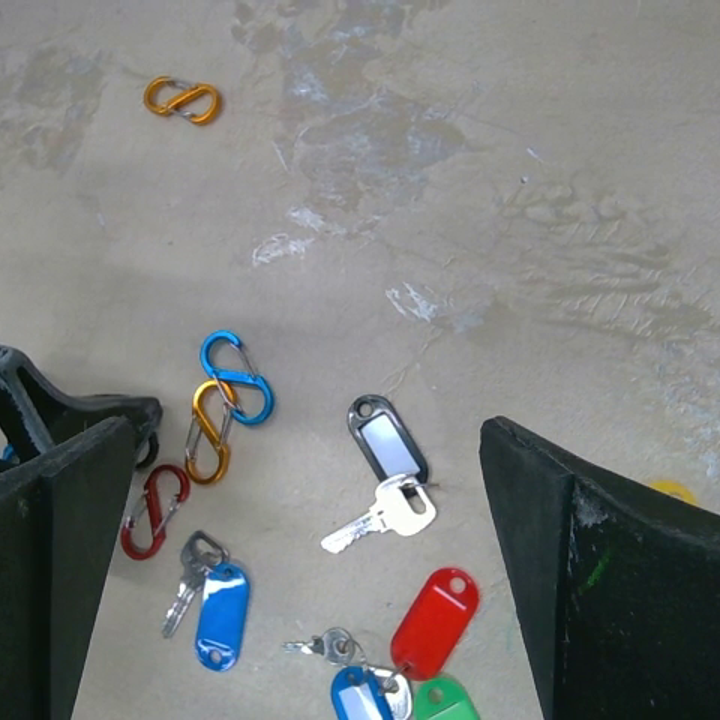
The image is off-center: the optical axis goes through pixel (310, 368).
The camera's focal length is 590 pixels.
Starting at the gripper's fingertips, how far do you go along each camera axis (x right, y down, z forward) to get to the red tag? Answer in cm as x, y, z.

5.2, 8.8, 8.9

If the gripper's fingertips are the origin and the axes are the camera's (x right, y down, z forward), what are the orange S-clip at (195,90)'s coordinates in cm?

-6.3, -17.1, 17.8

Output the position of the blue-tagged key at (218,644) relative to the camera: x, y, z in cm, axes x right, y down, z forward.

-4.2, 12.7, 26.9

